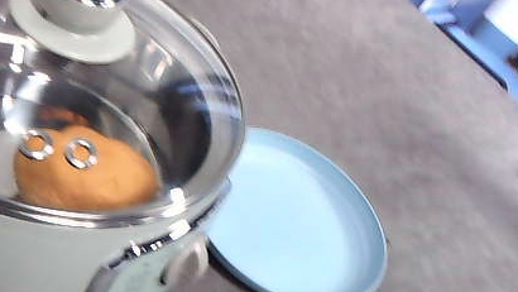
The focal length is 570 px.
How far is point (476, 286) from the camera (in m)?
0.591
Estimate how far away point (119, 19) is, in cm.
32.3
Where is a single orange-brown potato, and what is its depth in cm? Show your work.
Location: (85, 172)
Edge pixels: (14, 166), (153, 166)
Apparent size = 153 − 14 = 139 px
Actual size ≈ 8.8 cm
Distance = focal length × actual size / apparent size = 570 × 8.8 / 139 = 36.1 cm
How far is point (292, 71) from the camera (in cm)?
72.2
